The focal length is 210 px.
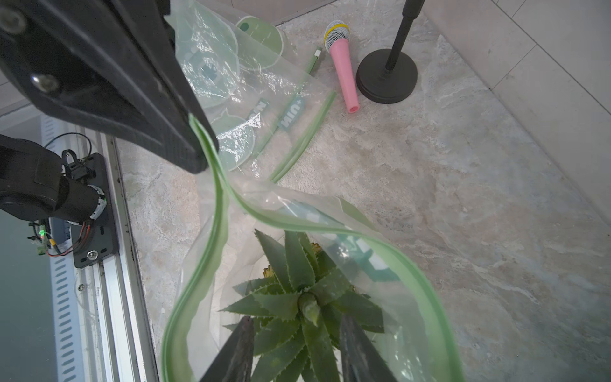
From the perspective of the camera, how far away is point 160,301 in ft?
1.148

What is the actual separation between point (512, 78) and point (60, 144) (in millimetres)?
876

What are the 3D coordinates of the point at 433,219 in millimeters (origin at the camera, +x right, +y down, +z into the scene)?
(227, 26, 353)

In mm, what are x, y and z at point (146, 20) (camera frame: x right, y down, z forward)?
(-48, -54, 68)

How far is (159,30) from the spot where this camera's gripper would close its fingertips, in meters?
0.116

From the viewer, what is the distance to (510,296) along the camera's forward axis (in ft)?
1.025

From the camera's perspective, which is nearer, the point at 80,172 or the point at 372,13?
the point at 80,172

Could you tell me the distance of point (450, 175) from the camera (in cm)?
37.3

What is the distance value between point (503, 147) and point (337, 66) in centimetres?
33.3

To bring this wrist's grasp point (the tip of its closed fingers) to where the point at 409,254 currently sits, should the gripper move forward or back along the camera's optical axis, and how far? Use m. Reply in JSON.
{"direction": "forward", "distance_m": 0.245}

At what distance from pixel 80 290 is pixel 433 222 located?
0.596 metres

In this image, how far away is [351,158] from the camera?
397 mm

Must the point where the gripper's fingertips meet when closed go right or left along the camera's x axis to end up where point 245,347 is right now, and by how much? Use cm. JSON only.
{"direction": "left", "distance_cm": 1.9}

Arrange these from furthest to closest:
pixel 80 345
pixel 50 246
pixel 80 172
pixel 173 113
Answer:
pixel 80 172 → pixel 50 246 → pixel 80 345 → pixel 173 113

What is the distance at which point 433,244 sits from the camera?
0.342 meters

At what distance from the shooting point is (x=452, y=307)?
0.314 metres

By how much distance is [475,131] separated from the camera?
39.3 centimetres

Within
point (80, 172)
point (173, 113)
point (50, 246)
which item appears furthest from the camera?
point (80, 172)

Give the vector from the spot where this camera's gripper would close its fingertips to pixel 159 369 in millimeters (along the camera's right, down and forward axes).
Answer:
(-208, 186, 229)

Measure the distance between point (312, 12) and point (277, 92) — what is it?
0.798 feet

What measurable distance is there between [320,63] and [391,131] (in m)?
0.213

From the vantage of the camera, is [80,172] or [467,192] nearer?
[467,192]

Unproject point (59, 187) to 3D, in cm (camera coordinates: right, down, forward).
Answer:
(-35.1, -2.1, 31.7)

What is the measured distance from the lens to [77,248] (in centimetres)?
37.2

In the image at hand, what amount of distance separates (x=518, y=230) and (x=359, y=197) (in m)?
0.249

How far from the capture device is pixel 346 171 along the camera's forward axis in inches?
15.36

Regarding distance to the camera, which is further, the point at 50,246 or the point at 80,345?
the point at 50,246
